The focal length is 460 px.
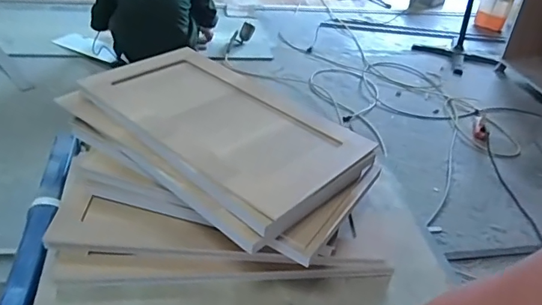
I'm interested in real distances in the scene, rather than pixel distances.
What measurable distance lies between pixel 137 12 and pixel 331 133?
1788 millimetres

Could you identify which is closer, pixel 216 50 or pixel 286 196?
pixel 286 196

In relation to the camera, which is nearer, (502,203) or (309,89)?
(502,203)

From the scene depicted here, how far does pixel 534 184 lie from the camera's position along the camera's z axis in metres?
1.973

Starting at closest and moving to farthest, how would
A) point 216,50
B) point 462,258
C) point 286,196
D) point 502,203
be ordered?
point 286,196
point 462,258
point 502,203
point 216,50

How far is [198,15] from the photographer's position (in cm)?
228.0

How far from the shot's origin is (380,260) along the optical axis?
2.247ft

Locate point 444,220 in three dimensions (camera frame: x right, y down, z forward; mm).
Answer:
(671, 261, 1756)

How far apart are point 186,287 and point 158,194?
0.145 m

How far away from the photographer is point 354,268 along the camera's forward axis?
2.228 ft

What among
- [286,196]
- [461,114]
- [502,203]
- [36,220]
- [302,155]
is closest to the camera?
[286,196]

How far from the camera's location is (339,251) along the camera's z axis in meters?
0.681

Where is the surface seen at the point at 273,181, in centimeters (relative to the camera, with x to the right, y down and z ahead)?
(0.3, 3.9, 61.9)

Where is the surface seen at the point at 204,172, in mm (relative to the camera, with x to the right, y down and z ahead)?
(-91, 27, 621)

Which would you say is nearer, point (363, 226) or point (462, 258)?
point (363, 226)

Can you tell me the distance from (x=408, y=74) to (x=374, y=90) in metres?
0.349

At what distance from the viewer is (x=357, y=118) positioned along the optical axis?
228.1 centimetres

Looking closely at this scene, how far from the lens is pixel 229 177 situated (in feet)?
2.004

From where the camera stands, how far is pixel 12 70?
2.408 meters

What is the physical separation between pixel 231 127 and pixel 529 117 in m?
2.275

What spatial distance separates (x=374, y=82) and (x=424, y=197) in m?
0.992

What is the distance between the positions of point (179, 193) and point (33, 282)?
9.91 inches

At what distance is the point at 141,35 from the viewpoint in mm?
2296
